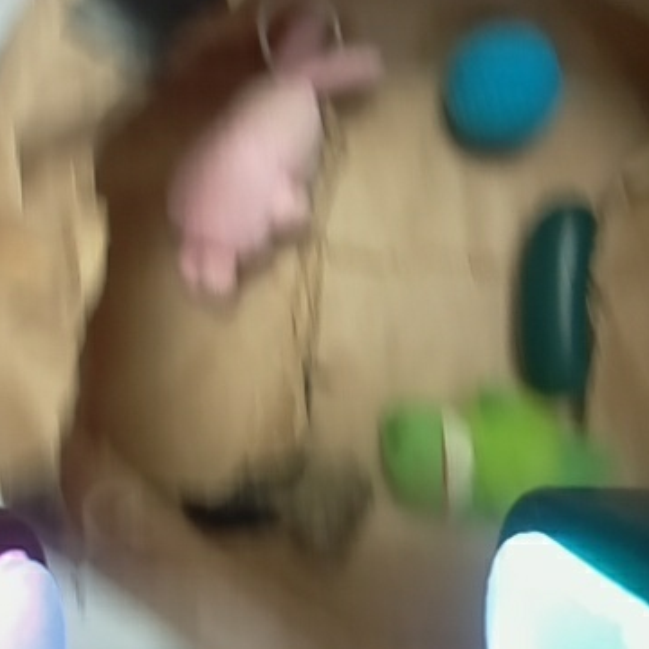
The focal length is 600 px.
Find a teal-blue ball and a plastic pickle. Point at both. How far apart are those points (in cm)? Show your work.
Teal-blue ball: at (500, 82), depth: about 19.4 cm
Plastic pickle: at (556, 298), depth: about 20.6 cm
Difference across the image: about 7.6 cm
Depth difference = 20.6 - 19.4 = 1.2 cm
Total distance = sqrt(difference across the image^2 + depth difference^2) = sqrt(7.6^2 + 1.2^2) = 7.7 cm
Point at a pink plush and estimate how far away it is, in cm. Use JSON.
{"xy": [247, 173], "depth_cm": 19.6}
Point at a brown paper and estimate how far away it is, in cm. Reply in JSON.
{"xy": [392, 256], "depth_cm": 22.8}
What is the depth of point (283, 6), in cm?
20.5
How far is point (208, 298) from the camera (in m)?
0.229
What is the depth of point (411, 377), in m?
0.226
